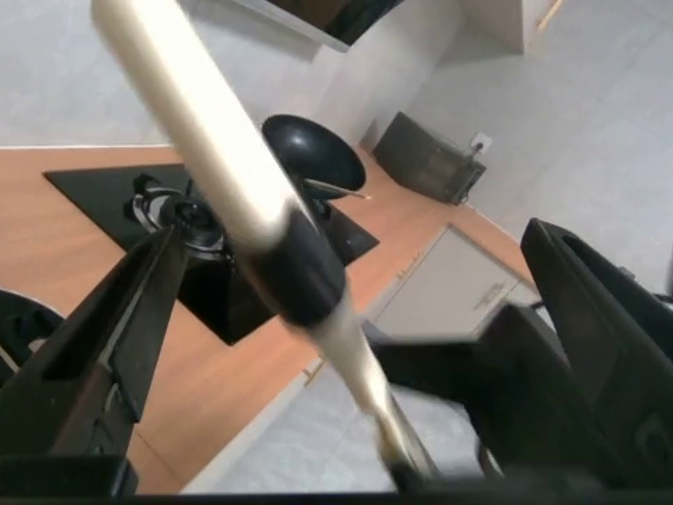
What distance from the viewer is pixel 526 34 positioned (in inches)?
61.07

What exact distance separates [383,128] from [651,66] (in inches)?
37.17

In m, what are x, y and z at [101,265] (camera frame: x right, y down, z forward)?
(-0.320, 0.018, 0.608)

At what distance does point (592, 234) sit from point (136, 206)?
1590mm

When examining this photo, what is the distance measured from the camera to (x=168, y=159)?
3.190 feet

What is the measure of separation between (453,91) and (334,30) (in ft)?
3.034

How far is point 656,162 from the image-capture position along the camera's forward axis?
5.228ft

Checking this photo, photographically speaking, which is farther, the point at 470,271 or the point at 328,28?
the point at 470,271

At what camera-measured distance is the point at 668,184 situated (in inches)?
62.76

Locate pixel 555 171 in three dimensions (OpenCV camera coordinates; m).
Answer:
(0.818, -0.302, 1.733)

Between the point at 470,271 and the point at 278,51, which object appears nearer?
the point at 278,51

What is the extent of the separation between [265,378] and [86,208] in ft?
1.245

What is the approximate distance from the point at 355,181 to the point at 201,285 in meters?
0.552

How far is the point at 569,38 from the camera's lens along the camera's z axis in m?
1.657

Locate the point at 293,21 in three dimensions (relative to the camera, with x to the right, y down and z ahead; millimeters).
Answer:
(-92, -486, 962)

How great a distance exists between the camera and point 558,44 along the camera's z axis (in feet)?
5.492

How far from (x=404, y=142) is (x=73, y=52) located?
1243 millimetres

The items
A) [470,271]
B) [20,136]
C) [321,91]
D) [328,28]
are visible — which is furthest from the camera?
[470,271]

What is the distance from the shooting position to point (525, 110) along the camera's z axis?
1753 mm

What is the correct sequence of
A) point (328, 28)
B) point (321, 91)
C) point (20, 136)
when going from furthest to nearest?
point (321, 91) > point (328, 28) > point (20, 136)

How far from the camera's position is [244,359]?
63.2 centimetres

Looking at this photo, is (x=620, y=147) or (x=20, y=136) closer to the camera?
(x=20, y=136)

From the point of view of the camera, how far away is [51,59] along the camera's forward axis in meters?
0.708
